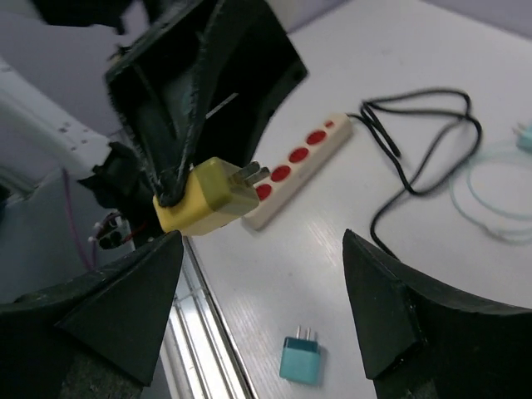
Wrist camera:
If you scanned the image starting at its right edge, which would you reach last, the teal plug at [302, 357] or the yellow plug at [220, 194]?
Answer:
the yellow plug
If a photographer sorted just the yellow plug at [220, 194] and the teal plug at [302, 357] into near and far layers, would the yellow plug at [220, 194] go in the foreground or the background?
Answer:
the foreground
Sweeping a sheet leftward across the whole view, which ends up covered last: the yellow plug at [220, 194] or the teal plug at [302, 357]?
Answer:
the yellow plug
